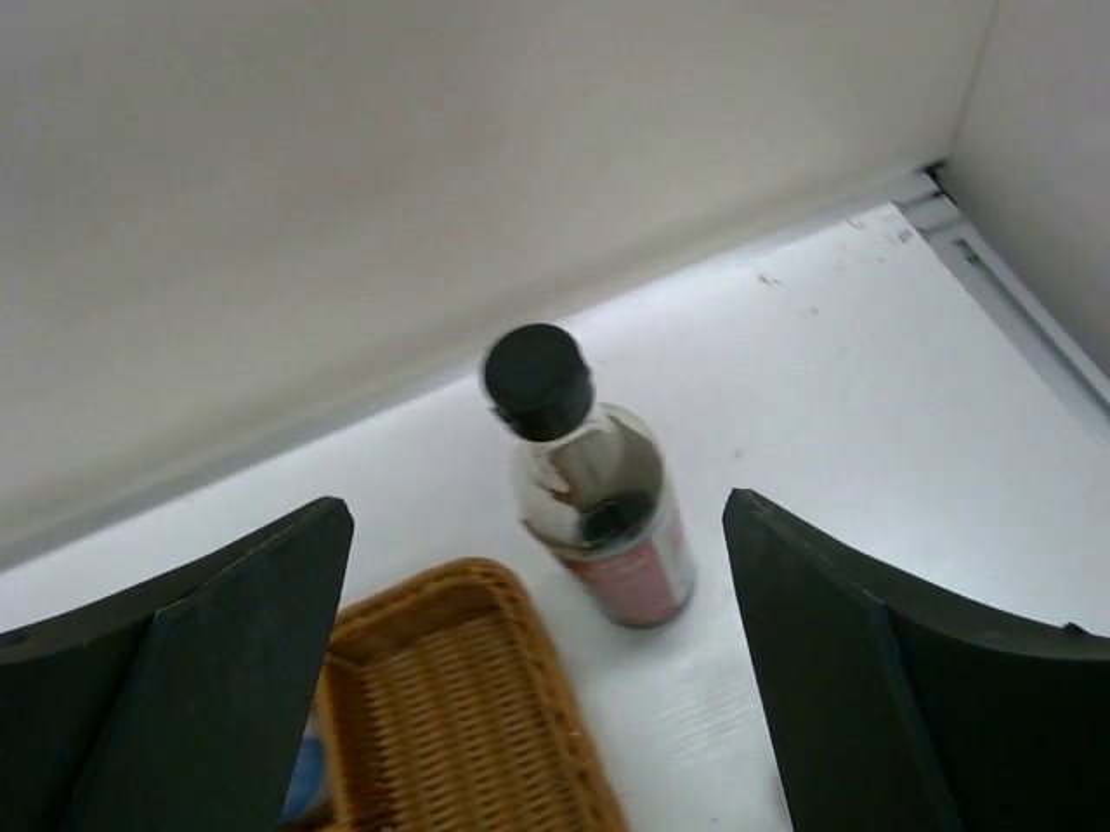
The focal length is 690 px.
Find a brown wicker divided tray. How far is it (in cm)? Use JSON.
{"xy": [453, 727], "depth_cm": 39.2}
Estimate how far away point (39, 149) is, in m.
0.327
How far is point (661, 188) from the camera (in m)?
0.467
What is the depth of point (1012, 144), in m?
0.454
